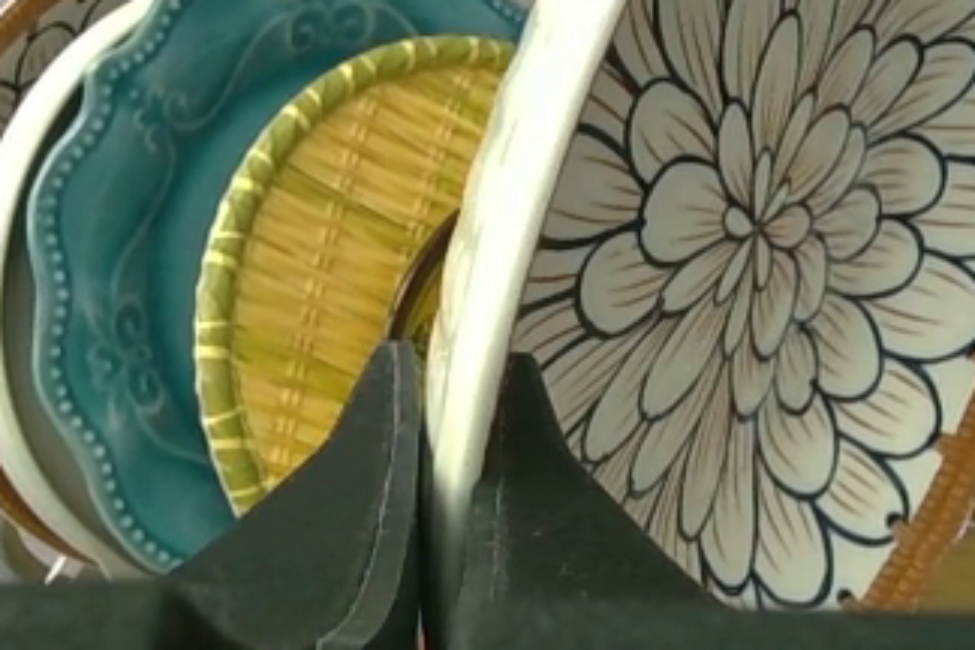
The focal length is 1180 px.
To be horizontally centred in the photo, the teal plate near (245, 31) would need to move right.
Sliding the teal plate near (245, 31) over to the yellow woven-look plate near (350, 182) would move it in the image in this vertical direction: down.
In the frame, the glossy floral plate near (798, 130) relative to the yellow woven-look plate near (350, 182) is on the right.
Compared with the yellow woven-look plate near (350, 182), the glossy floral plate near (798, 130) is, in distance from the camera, closer.
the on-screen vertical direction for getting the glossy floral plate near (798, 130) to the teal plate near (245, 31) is up
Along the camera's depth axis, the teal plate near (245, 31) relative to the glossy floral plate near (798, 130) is farther.
